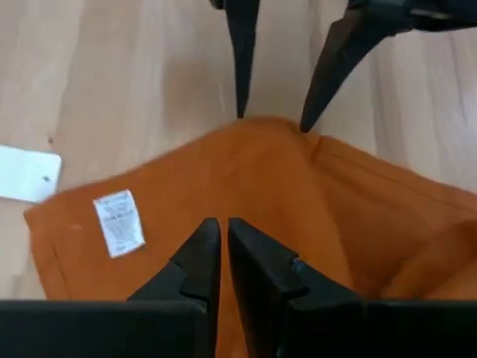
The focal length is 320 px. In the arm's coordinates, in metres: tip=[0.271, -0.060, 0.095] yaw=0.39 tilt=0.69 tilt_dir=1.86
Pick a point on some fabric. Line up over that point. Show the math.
Fabric: at (398, 234)
Going straight down, the gripper lands at: (195, 264)
Offset right in the image ~ 0.137 m
Offset up in the image ~ 0.020 m
Image right, in the arm's axes = (cos(yaw), sin(yaw)) = (cos(0.39), sin(0.39)) = (0.925, 0.380)
Image up, in the arm's axes = (-sin(yaw), cos(yaw)) = (-0.380, 0.925)
Move = offset right * image right + offset up * image up = 0.137 * (0.925, 0.380) + 0.020 * (-0.380, 0.925) = (0.119, 0.071) m
Goal = tip + move = (0.271, -0.060) + (0.119, 0.071) = (0.390, 0.011) m
Length of the move = sqrt(0.119**2 + 0.071**2) = 0.139 m
Already lined up (within 0.02 m)? 0.139 >= 0.02, so no
